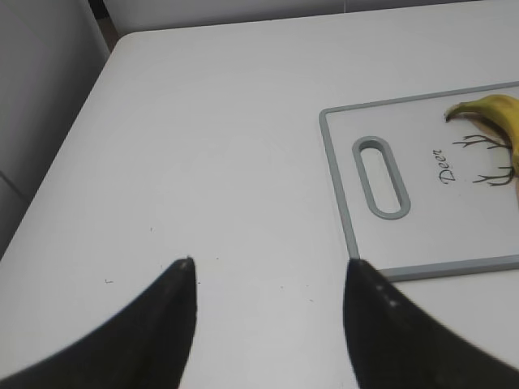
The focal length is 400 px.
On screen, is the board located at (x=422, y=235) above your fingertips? yep
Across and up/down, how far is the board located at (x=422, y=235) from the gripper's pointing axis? 144 mm right / 102 mm down
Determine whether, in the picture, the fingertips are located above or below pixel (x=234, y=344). above
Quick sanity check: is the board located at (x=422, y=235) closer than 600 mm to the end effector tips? yep
